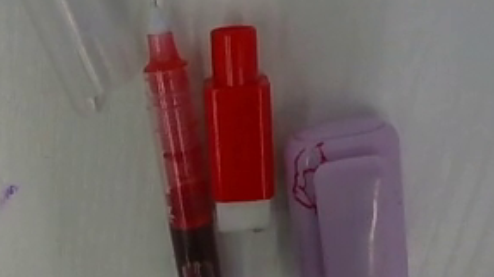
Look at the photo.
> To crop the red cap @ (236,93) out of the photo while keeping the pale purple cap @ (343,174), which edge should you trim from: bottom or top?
top
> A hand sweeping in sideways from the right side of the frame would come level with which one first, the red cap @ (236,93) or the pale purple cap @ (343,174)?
the pale purple cap
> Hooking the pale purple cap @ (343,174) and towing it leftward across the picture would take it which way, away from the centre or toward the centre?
toward the centre
